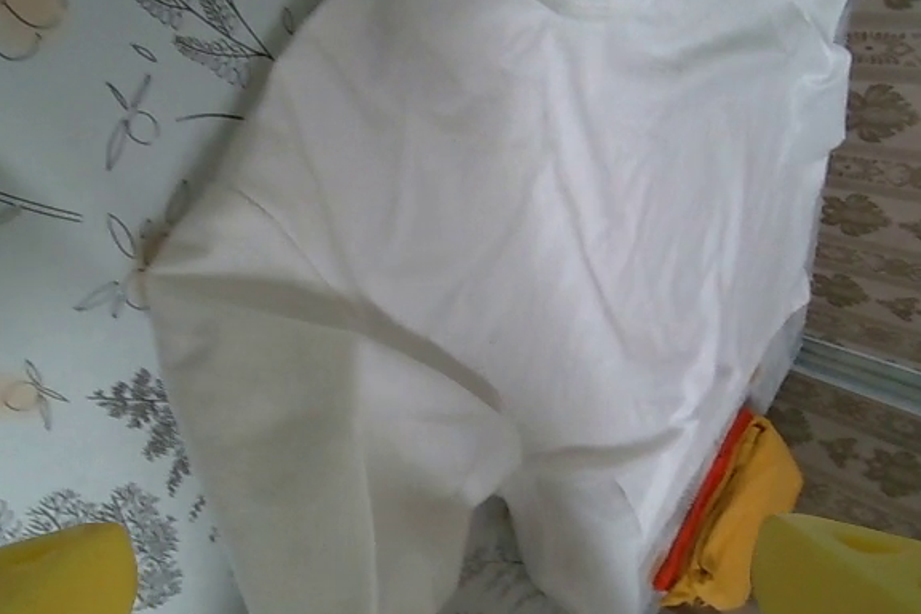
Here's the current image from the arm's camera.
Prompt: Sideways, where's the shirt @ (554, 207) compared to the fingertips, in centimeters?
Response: right 5.0 centimeters

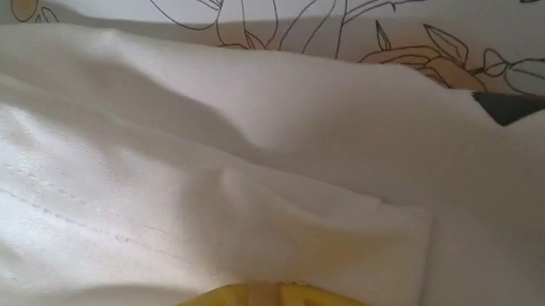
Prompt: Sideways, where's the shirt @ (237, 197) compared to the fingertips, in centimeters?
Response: left 0.6 centimeters

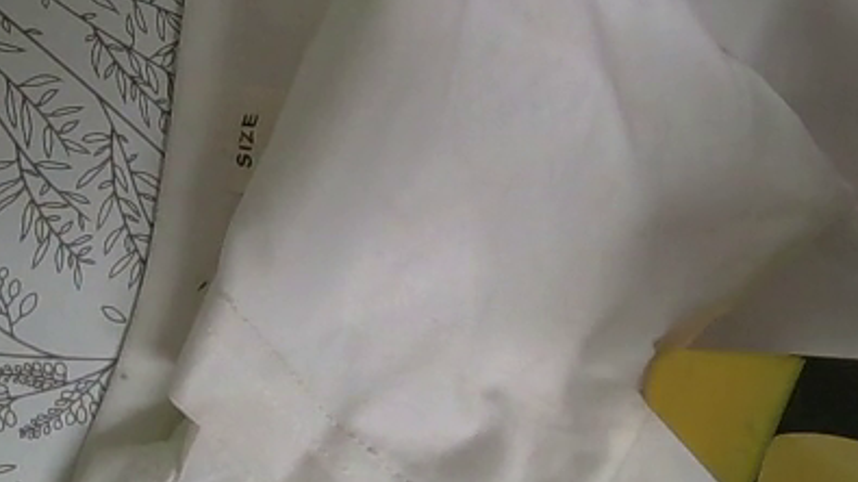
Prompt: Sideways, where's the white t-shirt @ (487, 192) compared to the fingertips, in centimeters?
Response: right 3.7 centimeters

